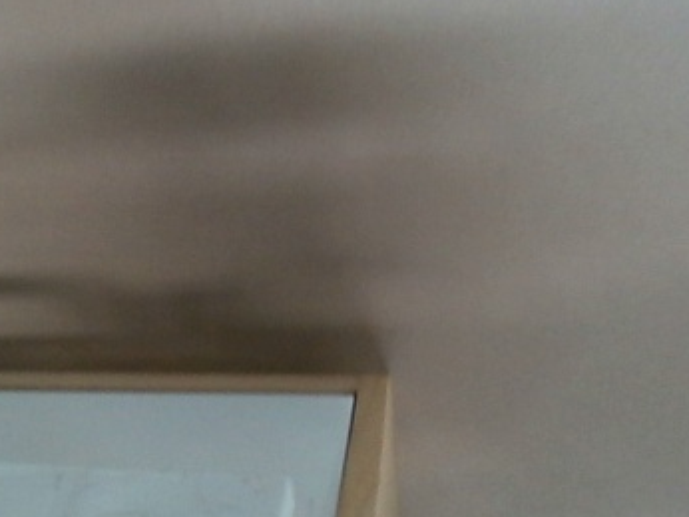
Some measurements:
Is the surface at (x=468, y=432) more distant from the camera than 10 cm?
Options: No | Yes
Yes

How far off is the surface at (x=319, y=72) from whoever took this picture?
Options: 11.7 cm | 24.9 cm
24.9 cm

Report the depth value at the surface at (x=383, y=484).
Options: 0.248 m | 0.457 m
0.248 m

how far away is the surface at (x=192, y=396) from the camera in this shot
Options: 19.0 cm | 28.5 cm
28.5 cm

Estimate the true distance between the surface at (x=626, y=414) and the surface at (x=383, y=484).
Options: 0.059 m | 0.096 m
0.096 m

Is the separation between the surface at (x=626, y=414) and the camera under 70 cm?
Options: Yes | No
Yes

